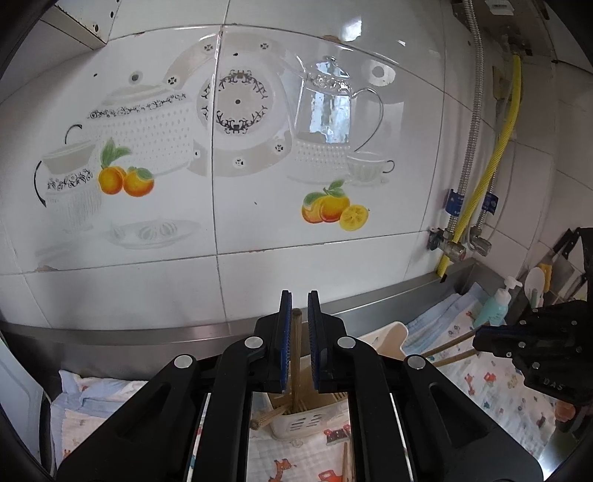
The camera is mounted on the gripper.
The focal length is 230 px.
camera to pixel <183, 83> distance pls
I need it in inches. No need to be exact. Number only.
Answer: 6
What's the camera depth reading for pixel <108, 295>? I need it in inches. No need to be exact. Number only.
Answer: 8
How much further away from here is pixel <465, 262> than pixel <344, 297>? I need it in inches. No need to be exact. Number only.
Answer: 5
Is it pixel <226, 121> or pixel <328, 295> that's closer to the camera?
Answer: pixel <226, 121>
Let me know the depth of pixel <441, 121>. I need it in inches. No need to be exact. Number only.
Answer: 11
Compute the norm of the vector from pixel <344, 297> to pixel <226, 121>. I need it in inches. No need to be exact. Number only.
Answer: 12
